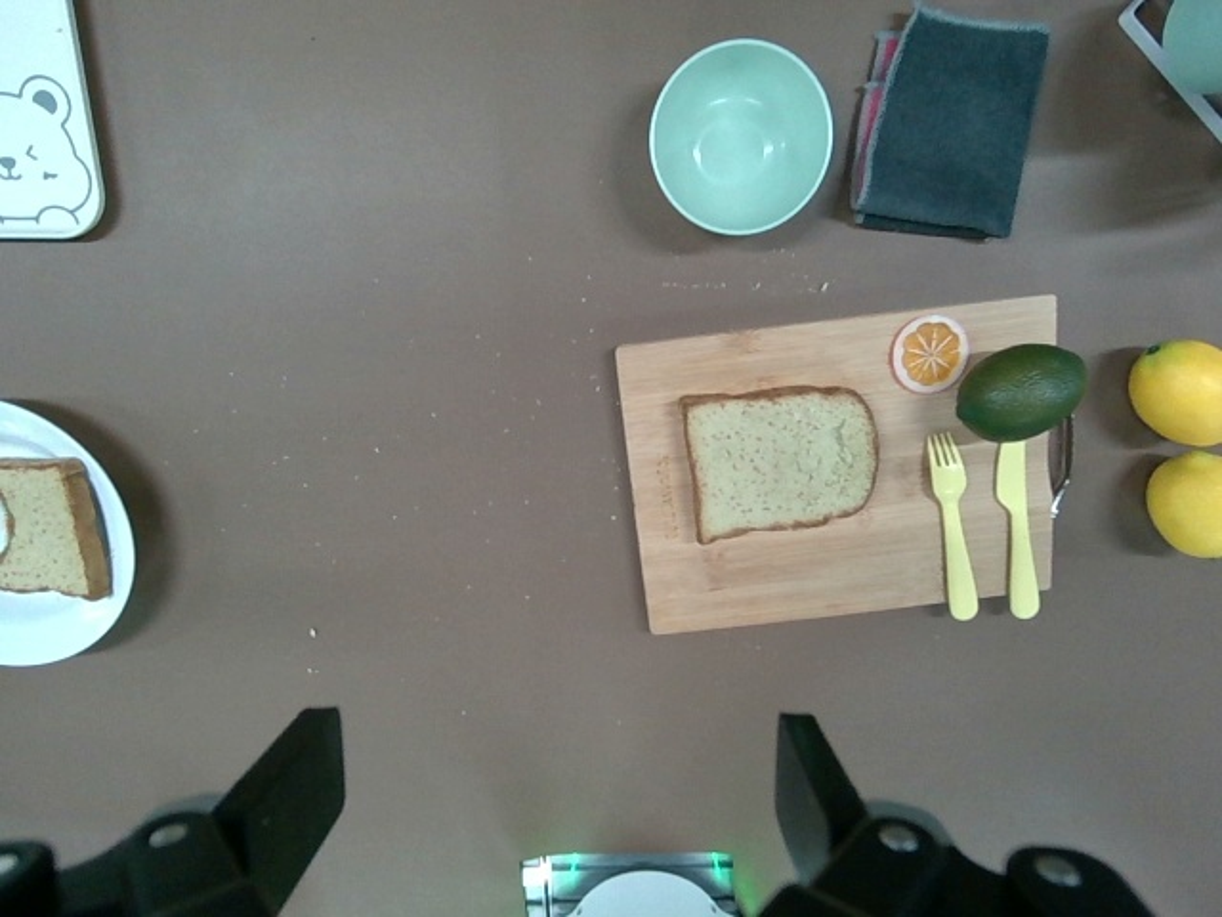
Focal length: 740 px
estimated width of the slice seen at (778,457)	14.1 cm.
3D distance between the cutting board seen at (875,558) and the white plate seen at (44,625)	68.4 cm.
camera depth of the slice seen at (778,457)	55.4 cm.
